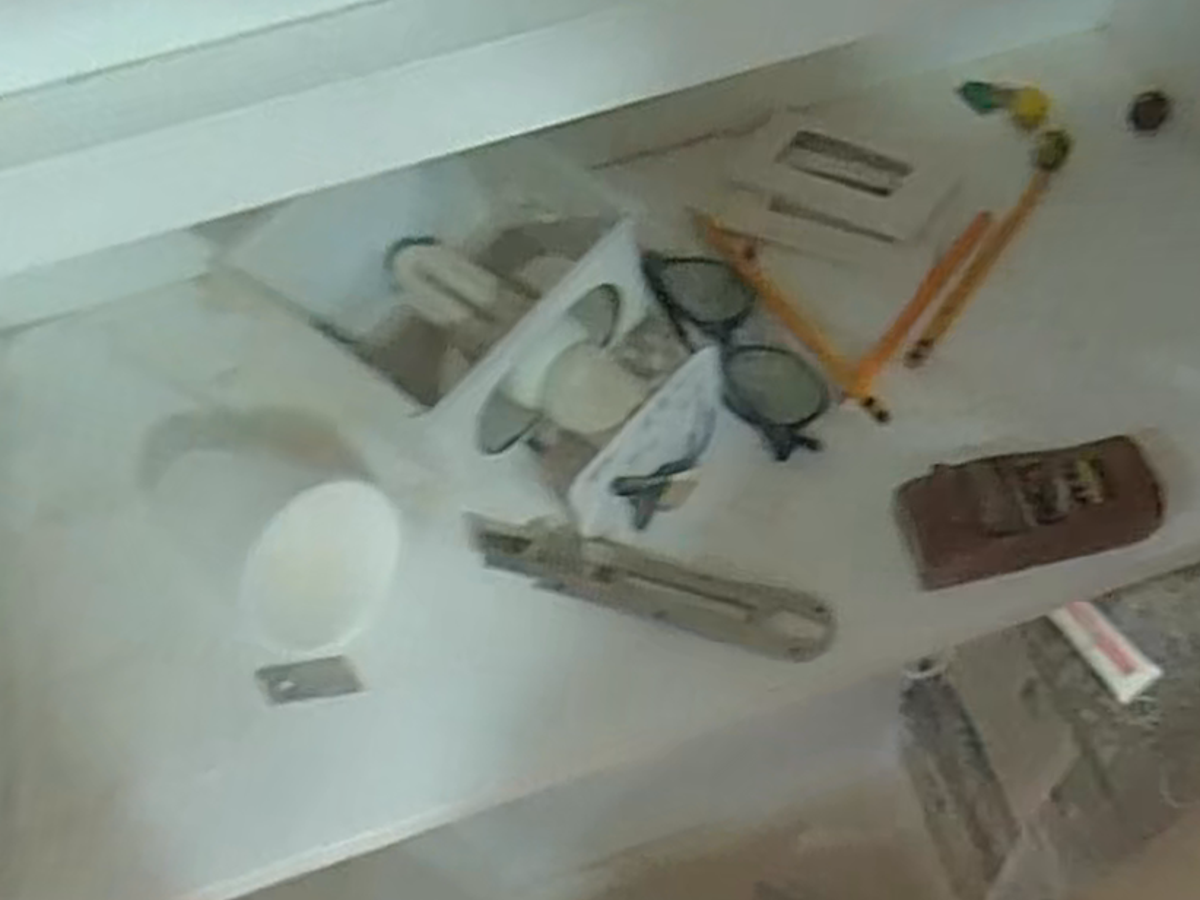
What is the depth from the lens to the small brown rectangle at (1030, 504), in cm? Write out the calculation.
Edges: (901, 535), (1160, 478)
Real span across the view ≈ 11.7 cm
Span in pixels = √((1160 - 901)² + (535 - 478)²) = 265 px
Focal length ≈ 1120 px
Distance from the camera = focal length · real span / span in pixels = 1120 · 11.7 / 265 = 49.4 cm
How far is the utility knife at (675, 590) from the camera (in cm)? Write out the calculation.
Edges: (470, 536), (834, 638)
Real span across the view ≈ 16.8 cm
Span in pixels = √((834 - 470)² + (638 - 536)²) = 378 px
Distance from the camera = focal length · real span / span in pixels = 1120 · 16.8 / 378 = 49.8 cm
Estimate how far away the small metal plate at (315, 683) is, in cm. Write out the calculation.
Edges: (257, 686), (358, 673)
Real span across the view ≈ 4.4 cm
Span in pixels = √((358 - 257)² + (686 - 673)²) = 102 px
Distance from the camera = focal length · real span / span in pixels = 1120 · 4.4 / 102 = 48.3 cm
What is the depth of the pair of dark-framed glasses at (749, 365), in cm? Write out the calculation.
Edges: (649, 250), (818, 452)
Real span across the view ≈ 13.0 cm
Span in pixels = √((818 - 649)² + (452 - 250)²) = 263 px
Distance from the camera = focal length · real span / span in pixels = 1120 · 13.0 / 263 = 55.4 cm
